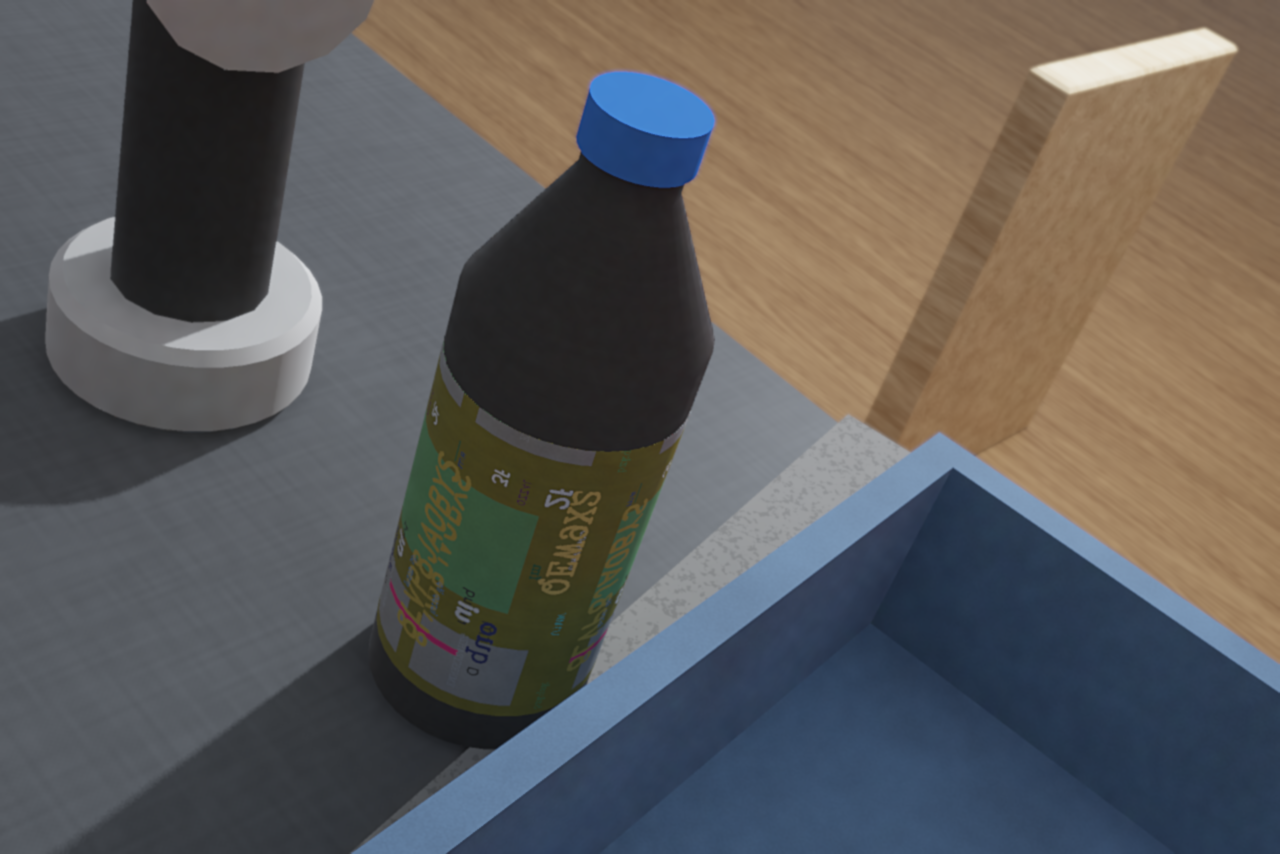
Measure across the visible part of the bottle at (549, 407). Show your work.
Real size ≈ 6.4 cm
Opposite edges: (437, 366), (673, 454)
Apparent size = √((673 − 437)² + (454 − 366)²) = 252 px
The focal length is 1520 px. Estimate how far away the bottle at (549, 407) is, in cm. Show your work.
Distance from the camera = focal length × real size / apparent size = 1520 × 6.4 / 252 = 38.6 cm
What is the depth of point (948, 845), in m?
0.455
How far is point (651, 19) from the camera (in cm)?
282.4
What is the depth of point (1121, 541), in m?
1.933
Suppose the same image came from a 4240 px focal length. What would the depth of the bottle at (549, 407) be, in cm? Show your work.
Distance from the camera = focal length × real size / apparent size = 4240 × 6.4 / 252 = 107.7 cm
